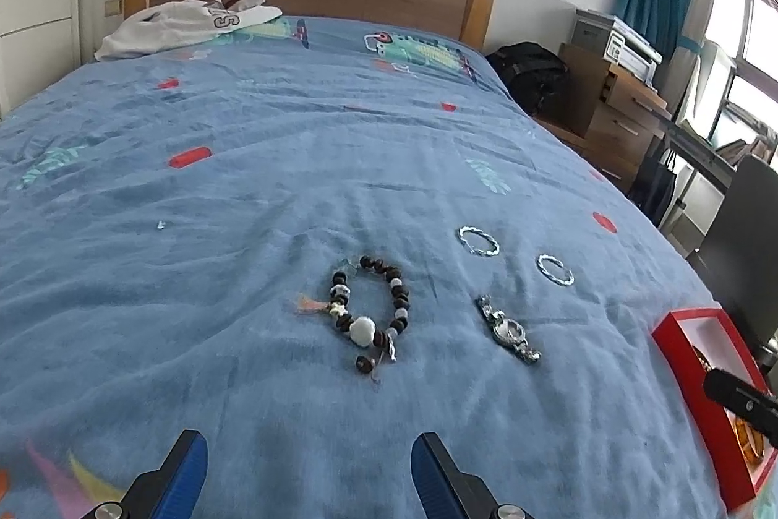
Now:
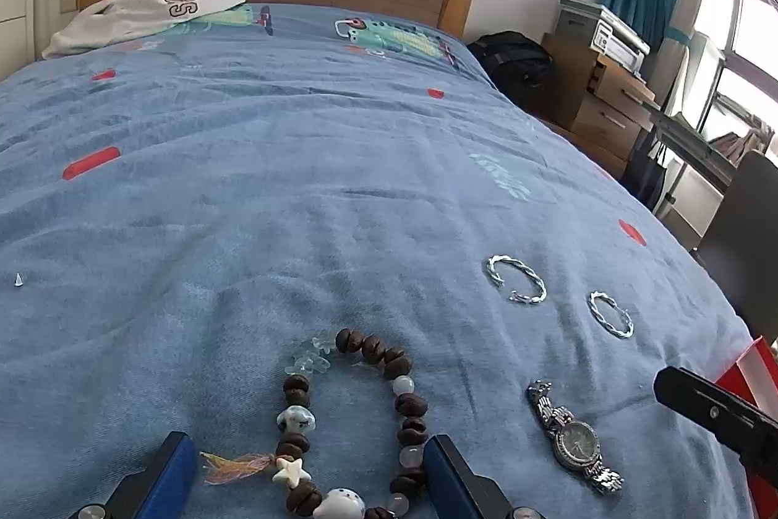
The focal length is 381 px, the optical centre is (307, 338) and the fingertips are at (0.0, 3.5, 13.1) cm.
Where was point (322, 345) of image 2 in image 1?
[352, 262]
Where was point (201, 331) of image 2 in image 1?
[287, 252]
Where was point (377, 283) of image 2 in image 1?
[384, 235]
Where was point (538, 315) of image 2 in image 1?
[490, 262]
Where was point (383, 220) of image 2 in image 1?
[390, 202]
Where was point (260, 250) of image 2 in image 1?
[318, 215]
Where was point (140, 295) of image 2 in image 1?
[248, 235]
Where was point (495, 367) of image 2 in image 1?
[451, 281]
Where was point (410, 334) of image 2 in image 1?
[402, 261]
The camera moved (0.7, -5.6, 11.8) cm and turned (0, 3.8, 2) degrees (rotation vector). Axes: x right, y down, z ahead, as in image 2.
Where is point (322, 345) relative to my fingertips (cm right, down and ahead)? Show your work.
In image 1: (352, 262)
Lens distortion: small
Corrected for the turn = (352, 262) rotated by (0, -3.8, -2) degrees = (324, 261)
Disparity in y = 261 - 345 = -84 px
Pixels from centre = 261 - 338 = -77 px
Depth = (focal length * move down - pixels from centre * move ahead) / disparity = (381 * (-5.6) - (-77) * 11.8) / (-84) = (-2133.6 - (-908.6)) / (-84) = -1225 / (-84) = 14.6 cm
Right of the camera = (x - centre x) * depth / focal length = (322 - 307) * 14.6 / 381 = 0.6 cm
Down from the camera = (y - centre y) * depth / focal length = (345 - 338) * 14.6 / 381 = 0.3 cm
From the fingertips = (right, down, depth) - fingertips = (0.6, 0.3, 14.6) - (0.0, 3.5, 13.1) = (0.6, -3.2, 1.5) cm
Would the fingertips close on that exact spot? no
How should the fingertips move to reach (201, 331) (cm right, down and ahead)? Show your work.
In image 1: (287, 252)
Lens distortion: small
Corrected for the turn = (287, 252) rotated by (0, -3.8, -2) degrees = (259, 253)
Disparity in y = 253 - 331 = -78 px
Pixels from centre = 253 - 338 = -85 px
Depth = (focal length * move down - pixels from centre * move ahead) / disparity = (381 * (-5.6) - (-85) * 11.8) / (-78) = (-2133.6 - (-1003)) / (-78) = -1130.6 / (-78) = 14.5 cm
Right of the camera ~ -4.2 cm
Down from the camera ~ -0.3 cm
From the fingertips = (right, down, depth) - fingertips = (-4.2, -0.3, 14.5) - (0.0, 3.5, 13.1) = (-4.2, -3.8, 1.4) cm
Would the fingertips close on that exact spot? no
